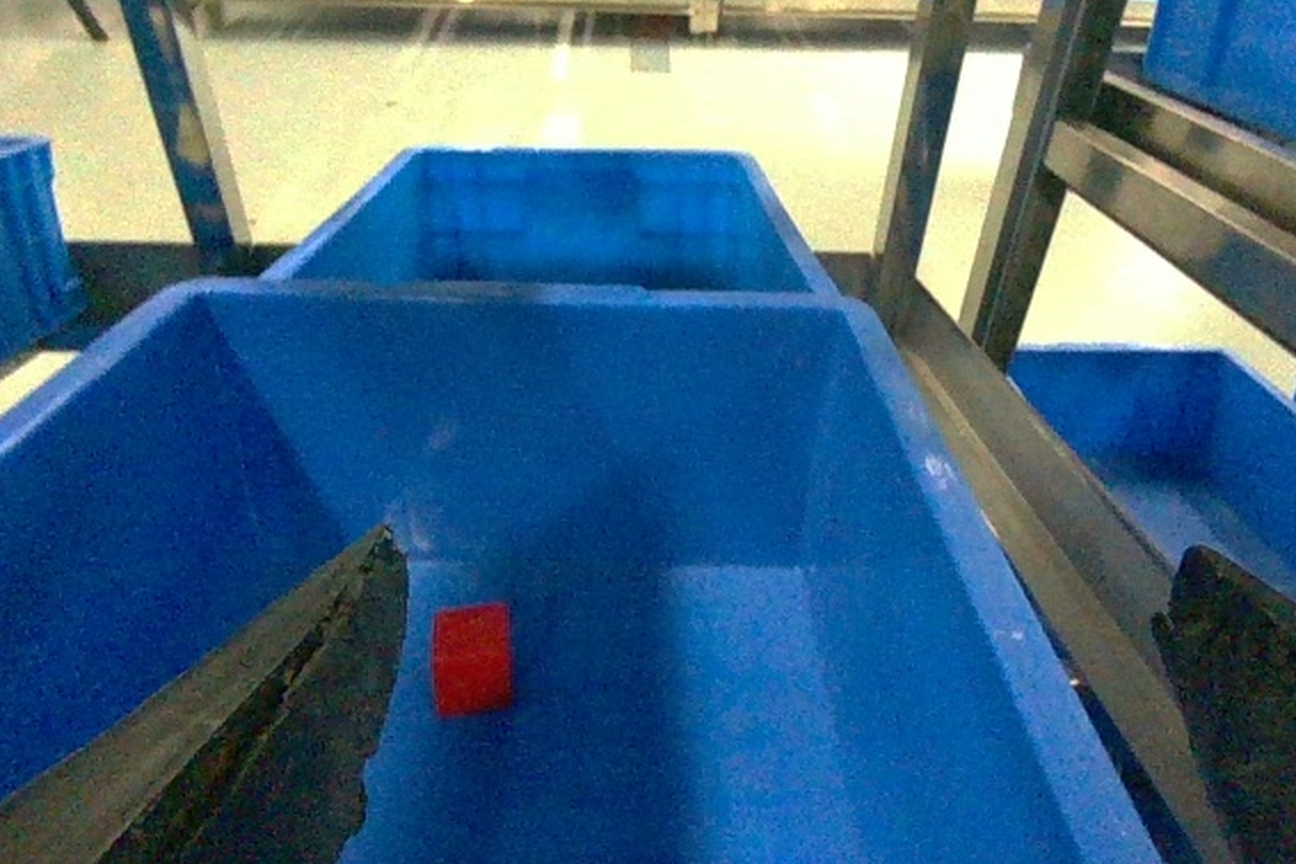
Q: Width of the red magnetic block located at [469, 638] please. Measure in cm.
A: 3.5 centimetres wide.
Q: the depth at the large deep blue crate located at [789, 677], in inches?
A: Maybe 18.5 inches.
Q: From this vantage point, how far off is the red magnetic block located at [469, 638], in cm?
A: I'd say 43.5 centimetres.
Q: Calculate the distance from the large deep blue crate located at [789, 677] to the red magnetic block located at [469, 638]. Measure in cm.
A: Straight line: 16.1 centimetres.
